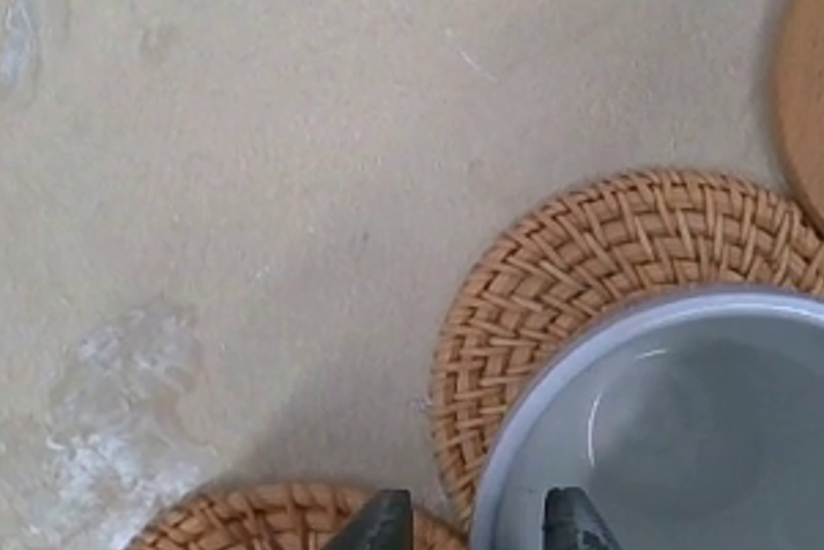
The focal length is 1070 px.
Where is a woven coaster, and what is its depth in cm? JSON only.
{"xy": [628, 239], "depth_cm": 22.1}
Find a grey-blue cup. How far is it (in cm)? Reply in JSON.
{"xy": [776, 452], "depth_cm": 19.9}
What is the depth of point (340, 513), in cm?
22.7
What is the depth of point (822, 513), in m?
0.175
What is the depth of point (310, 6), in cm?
22.5
